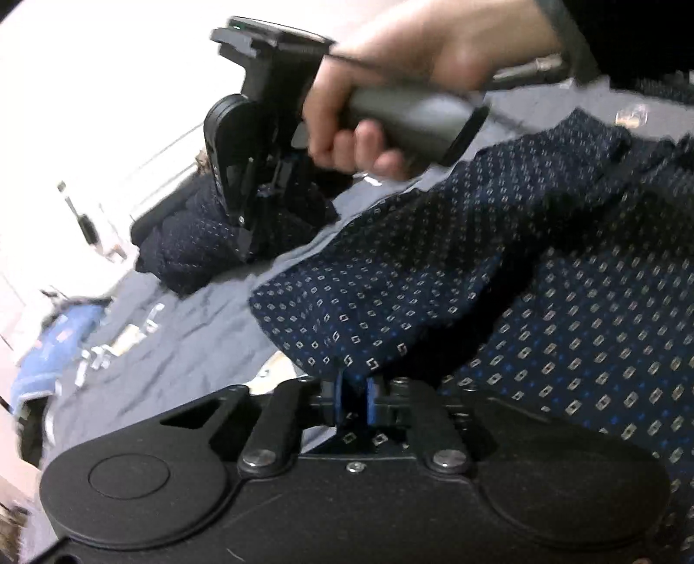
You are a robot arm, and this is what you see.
Query: Camera distance of the spot at (511, 183)? Round it. Say it as you would aloud.
Result: twenty-seven centimetres
Query: Camera distance of the spot at (293, 159)? Round it. Say it as you would aloud.
Result: twenty-two centimetres
Query: Camera distance of the spot at (123, 329)? Round it. Say it as you would aloud.
Result: forty-four centimetres
Query: Camera distance of the spot at (112, 209)? Round it. Say it as you would aloud.
Result: one hundred thirty-six centimetres
Query: Camera distance of the spot at (139, 195)? Round it. Say it as you would aloud.
Result: one hundred thirty-seven centimetres
